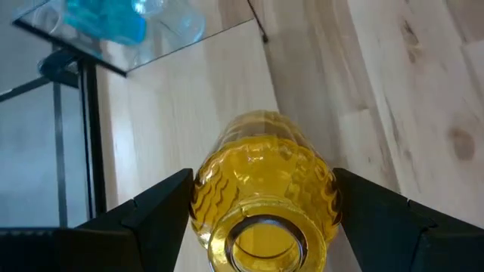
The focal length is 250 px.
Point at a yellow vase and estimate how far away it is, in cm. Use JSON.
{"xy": [265, 208], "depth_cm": 8.2}
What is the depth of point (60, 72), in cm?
43.7
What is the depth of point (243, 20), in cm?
34.7
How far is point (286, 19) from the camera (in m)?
0.33
